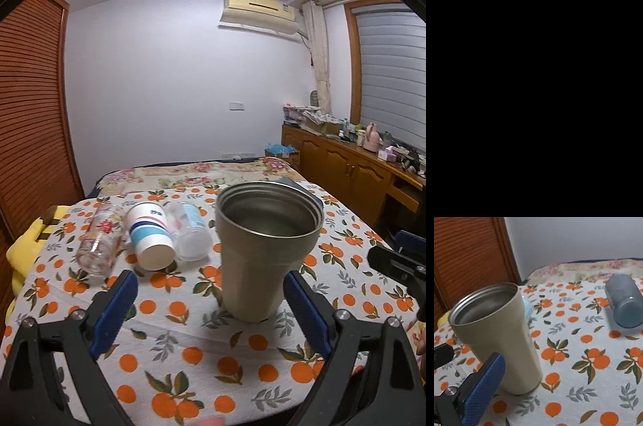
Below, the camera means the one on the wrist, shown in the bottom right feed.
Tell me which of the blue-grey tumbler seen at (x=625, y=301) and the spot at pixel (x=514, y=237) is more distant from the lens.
spot at pixel (x=514, y=237)
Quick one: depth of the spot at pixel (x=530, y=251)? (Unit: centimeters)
236.1
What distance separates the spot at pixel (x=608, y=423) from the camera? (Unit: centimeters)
16.2
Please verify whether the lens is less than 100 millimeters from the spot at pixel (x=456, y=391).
yes
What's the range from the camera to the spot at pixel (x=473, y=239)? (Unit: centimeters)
106.3
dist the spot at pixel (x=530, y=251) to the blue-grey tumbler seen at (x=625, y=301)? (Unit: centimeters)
233.4
